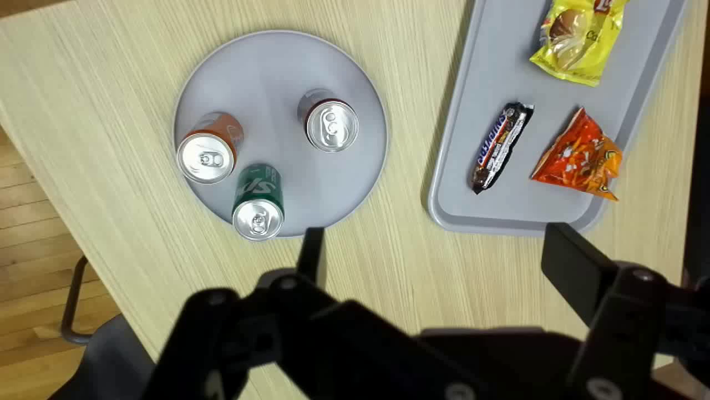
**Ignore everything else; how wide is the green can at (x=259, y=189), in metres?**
0.050 m

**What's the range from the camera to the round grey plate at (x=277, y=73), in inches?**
19.1 in

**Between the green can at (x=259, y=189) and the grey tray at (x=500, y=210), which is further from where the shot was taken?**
the grey tray

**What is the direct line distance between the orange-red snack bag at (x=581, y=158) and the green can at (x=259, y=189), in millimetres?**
440 mm

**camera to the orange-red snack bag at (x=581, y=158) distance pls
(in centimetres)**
56.6 cm

